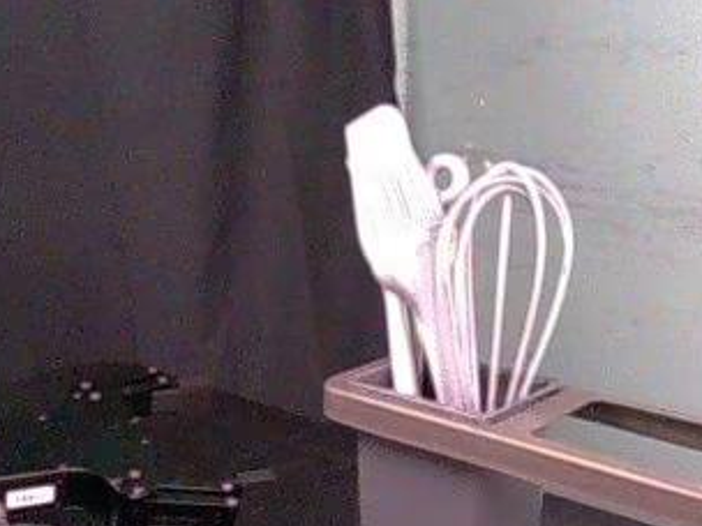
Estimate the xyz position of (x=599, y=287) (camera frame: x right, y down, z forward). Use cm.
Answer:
(23.4, 2.5, 89.2)

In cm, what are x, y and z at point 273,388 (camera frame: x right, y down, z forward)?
(-8.6, 13.9, 98.9)

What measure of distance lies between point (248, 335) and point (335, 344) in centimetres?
10.2

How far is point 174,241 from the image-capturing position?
0.894 meters

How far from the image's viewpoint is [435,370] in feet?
1.105

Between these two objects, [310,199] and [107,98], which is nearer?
[107,98]

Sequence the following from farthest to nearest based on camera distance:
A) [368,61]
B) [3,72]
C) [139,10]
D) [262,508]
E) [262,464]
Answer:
1. [368,61]
2. [139,10]
3. [3,72]
4. [262,464]
5. [262,508]

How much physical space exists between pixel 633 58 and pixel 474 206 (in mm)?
585

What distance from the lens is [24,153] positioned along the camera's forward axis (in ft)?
2.617

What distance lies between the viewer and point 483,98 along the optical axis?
3.078 feet

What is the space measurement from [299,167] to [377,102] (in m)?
0.102

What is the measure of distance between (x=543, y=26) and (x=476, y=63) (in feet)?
0.251

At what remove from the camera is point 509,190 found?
1.022 ft

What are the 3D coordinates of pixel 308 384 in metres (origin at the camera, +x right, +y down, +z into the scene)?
(-0.048, 0.136, 1.009)

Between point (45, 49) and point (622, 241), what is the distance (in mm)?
547

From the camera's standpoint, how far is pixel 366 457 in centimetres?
34.5

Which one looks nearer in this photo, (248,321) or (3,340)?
(3,340)

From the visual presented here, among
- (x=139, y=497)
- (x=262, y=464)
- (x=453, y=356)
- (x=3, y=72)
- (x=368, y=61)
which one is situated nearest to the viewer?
(x=453, y=356)

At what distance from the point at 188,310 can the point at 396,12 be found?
36.9cm

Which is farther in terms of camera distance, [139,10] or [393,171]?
[139,10]

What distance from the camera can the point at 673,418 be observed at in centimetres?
31.4

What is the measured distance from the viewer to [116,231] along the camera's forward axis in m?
0.871

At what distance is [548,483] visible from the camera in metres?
0.284
